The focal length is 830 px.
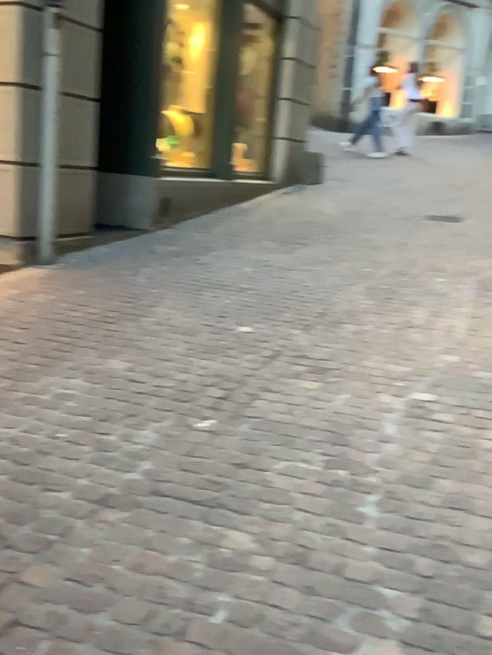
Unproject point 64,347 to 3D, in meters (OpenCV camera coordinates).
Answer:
(-0.85, 0.09, 3.84)

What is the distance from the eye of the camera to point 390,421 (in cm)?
320

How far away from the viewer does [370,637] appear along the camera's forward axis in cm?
188

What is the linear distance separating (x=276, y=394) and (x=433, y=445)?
2.34 feet

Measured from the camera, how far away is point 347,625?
6.30 feet

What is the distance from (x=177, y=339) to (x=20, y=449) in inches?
56.6

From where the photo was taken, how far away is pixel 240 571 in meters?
2.12

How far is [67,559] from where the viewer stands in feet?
6.98

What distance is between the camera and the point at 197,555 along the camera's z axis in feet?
7.17

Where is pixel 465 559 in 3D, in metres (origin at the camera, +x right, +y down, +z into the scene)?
(0.60, 0.63, 2.25)

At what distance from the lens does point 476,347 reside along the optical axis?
13.9 feet

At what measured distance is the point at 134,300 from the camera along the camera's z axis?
15.5ft

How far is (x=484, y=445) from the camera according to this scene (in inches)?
119

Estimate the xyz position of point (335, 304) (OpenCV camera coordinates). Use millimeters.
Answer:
(526, -134, 4917)

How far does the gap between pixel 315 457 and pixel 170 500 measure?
0.61 m
